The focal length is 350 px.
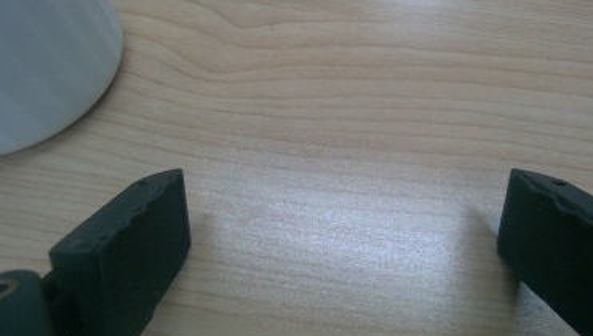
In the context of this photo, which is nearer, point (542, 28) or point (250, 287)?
point (250, 287)

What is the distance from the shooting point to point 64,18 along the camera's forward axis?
102 mm

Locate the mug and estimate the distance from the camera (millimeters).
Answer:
(29, 52), 96 millimeters

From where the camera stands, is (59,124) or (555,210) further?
(59,124)

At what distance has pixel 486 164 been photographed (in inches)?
4.33

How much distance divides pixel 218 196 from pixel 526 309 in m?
0.09

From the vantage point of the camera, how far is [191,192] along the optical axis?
0.11 metres

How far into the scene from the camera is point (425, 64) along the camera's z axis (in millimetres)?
129

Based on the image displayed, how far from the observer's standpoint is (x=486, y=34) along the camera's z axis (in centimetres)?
13.5

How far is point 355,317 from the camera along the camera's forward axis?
0.09 meters

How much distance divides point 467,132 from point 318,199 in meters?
0.06

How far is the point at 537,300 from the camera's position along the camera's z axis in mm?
92

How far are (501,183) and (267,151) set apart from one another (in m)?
0.08

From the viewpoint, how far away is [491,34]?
13.5 centimetres

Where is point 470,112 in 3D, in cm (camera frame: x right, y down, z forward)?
(6.1, -1.9, 11.9)

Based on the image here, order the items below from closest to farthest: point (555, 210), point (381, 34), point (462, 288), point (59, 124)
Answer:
point (555, 210) → point (462, 288) → point (59, 124) → point (381, 34)

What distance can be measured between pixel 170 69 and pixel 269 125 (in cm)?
4.6

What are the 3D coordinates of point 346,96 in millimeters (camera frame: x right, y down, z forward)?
(18, -26, 124)
